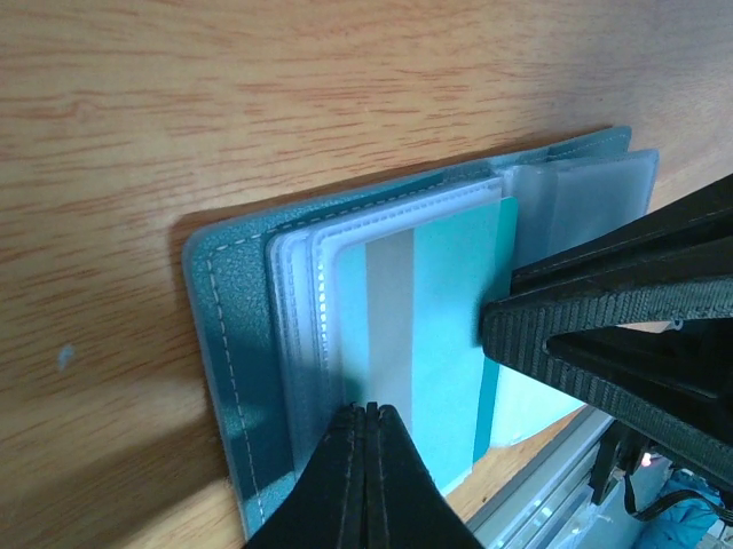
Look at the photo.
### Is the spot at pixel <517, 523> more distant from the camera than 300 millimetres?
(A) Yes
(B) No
B

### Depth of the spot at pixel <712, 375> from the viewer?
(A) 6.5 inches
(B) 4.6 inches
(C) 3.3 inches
B

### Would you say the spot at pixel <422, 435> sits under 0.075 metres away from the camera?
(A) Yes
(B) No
B

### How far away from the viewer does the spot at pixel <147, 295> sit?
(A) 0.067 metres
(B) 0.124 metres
A

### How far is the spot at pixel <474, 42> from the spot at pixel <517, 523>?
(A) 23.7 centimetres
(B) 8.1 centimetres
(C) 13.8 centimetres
A

